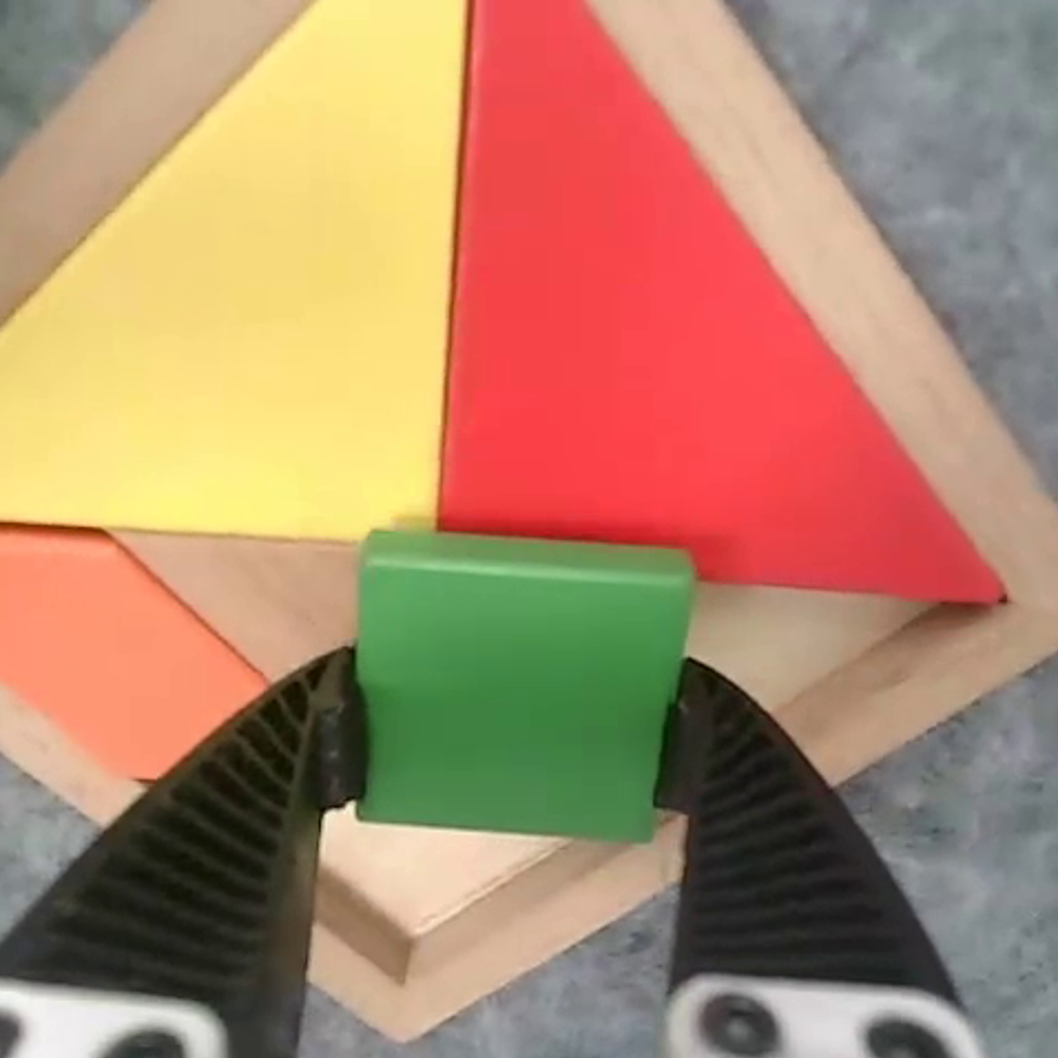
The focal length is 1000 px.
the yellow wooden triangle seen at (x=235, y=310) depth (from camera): 12.0 cm
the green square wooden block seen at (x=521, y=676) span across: 4.0 cm
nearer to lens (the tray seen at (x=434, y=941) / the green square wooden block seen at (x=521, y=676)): the green square wooden block
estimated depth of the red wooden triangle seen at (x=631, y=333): 11.9 cm
